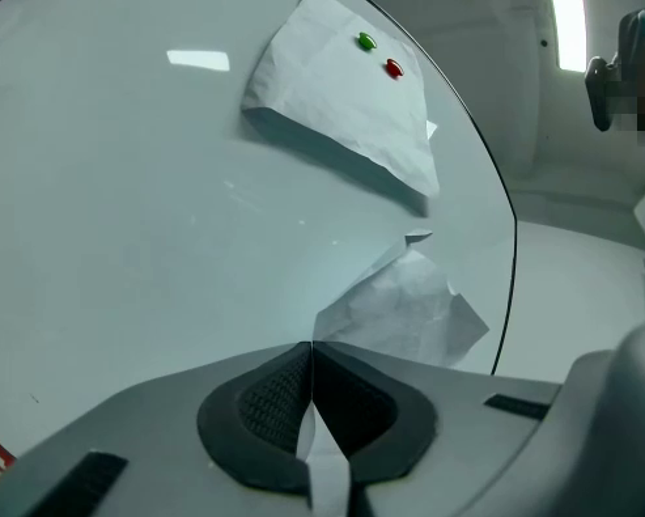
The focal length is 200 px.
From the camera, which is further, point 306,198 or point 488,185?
point 488,185

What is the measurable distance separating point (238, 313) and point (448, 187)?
0.277 meters

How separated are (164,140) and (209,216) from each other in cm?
5.4

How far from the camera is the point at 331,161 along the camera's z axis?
13.8 centimetres

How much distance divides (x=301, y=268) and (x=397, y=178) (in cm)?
12.9

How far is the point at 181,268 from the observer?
0.291 ft

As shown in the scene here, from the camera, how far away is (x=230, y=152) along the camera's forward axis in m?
0.102

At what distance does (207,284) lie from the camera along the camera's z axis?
0.096m

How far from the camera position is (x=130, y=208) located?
0.243 feet

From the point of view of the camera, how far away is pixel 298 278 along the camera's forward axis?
4.85 inches

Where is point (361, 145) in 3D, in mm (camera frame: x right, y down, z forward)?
(32, -88, 140)

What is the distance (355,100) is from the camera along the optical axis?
14.5 cm

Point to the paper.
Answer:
(321, 462)

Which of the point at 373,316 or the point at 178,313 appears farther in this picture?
the point at 373,316

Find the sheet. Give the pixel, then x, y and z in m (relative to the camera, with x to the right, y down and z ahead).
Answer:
(406,312), at (0.071, 0.046, 0.159)

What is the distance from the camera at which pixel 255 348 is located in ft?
0.354

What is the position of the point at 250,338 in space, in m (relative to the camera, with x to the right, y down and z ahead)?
(-0.041, 0.047, 0.107)

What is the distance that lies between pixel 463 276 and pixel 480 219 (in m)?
0.133

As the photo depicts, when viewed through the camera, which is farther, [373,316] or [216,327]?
[373,316]
